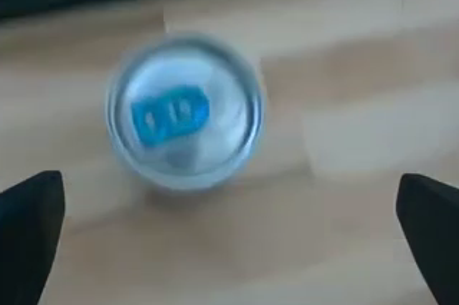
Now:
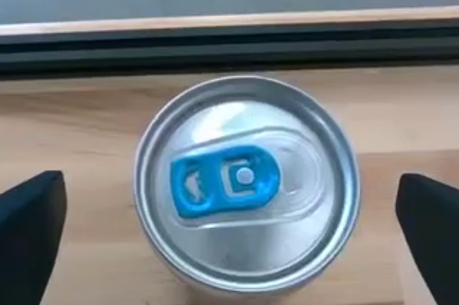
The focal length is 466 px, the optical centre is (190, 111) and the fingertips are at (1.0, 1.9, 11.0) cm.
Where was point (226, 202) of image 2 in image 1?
[175, 130]
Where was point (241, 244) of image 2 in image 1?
[189, 154]
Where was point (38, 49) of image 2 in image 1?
out of view
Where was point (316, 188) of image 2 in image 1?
[234, 108]
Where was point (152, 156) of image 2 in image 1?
[117, 109]
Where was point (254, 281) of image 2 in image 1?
[201, 177]
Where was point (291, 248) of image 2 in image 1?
[223, 151]
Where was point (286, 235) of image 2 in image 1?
[218, 141]
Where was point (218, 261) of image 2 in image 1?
[174, 169]
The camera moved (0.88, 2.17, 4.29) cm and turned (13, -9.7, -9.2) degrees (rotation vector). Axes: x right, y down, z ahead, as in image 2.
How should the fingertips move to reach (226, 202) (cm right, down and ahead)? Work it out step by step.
Same point in image 1: (175, 130)
Lens distortion: small
Without the rotation = (175, 130) rotated by (-13, 9.7, 9.2) degrees = (243, 243)
Shift in y = 243 - 202 = 41 px
Pixels from centre = 243 - 111 = 132 px
Depth = (focal length × move down - pixels from centre × move ahead) / shift = (466 × 2.17 - 132 × 4.29) / 41 = (1011.22 - 566.28) / 41 = 444.94 / 41 = 10.9 cm
Right of the camera = (x - centre x) × depth / focal length = (226 - 190) × 10.9 / 466 = 0.8 cm
Down from the camera = (y - centre y) × depth / focal length = (202 - 111) × 10.9 / 466 = 2.1 cm
From the fingertips = (right, down, depth) - fingertips = (0.8, 2.1, 10.9) - (1.0, 1.9, 11.0) = (-0.2, 0.2, -0.1) cm
Would the fingertips close on that exact spot? yes
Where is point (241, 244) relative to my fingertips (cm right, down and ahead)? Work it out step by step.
Same point in image 1: (189, 154)
Lens distortion: small
Without the rotation = (189, 154) rotated by (-13, 9.7, 9.2) degrees = (254, 272)
Shift in y = 272 - 244 = 28 px
Pixels from centre = 272 - 111 = 161 px
Depth = (focal length × move down - pixels from centre × move ahead) / shift = (466 × 2.17 - 161 × 4.29) / 28 = (1011.22 - 690.69) / 28 = 320.53 / 28 = 11.4 cm
Right of the camera = (x - centre x) × depth / focal length = (241 - 190) × 11.4 / 466 = 1.2 cm
Down from the camera = (y - centre y) × depth / focal length = (244 - 111) × 11.4 / 466 = 3.3 cm
From the fingertips = (right, down, depth) - fingertips = (1.2, 3.3, 11.4) - (1.0, 1.9, 11.0) = (0.2, 1.4, 0.4) cm
Would the fingertips close on that exact spot? maybe
